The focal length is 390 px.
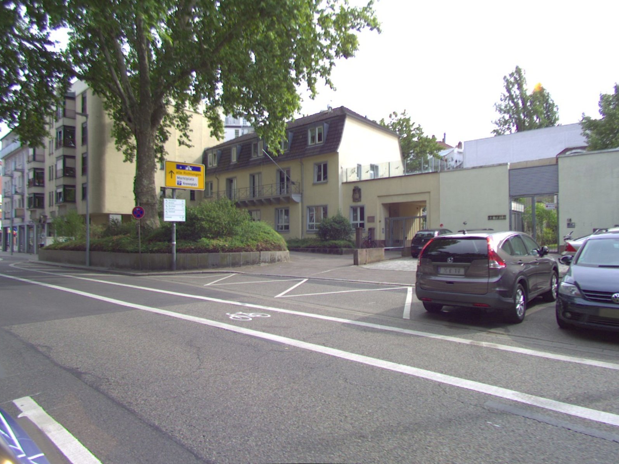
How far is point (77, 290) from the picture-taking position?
41.3ft

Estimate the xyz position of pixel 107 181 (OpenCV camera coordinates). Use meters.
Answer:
(-17.39, -4.21, 33.27)

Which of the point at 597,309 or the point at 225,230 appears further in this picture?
the point at 225,230

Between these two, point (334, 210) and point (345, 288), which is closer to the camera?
point (345, 288)

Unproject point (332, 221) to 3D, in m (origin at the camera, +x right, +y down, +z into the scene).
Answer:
(1.61, -0.69, 26.29)

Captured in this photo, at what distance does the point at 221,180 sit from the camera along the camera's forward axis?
125 feet

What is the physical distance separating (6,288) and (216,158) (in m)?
27.3

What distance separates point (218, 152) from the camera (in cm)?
3908

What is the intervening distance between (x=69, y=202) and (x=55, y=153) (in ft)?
14.9

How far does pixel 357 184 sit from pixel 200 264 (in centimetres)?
1394

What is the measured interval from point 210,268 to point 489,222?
15609mm

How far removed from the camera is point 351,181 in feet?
97.8

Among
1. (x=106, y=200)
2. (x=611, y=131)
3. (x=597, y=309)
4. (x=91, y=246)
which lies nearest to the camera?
(x=597, y=309)

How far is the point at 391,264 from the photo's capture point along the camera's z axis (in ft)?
60.0

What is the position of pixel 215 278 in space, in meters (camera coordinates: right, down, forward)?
(-3.83, 1.88, 15.83)

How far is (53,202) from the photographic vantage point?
130ft

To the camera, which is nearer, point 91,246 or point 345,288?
point 345,288

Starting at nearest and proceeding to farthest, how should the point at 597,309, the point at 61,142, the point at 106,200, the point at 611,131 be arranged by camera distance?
the point at 597,309, the point at 611,131, the point at 106,200, the point at 61,142

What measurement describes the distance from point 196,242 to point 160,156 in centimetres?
1349

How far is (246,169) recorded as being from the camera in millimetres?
35123

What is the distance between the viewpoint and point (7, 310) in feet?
28.5

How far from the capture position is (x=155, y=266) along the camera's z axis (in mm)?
18383

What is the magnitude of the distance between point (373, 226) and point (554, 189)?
11001 mm
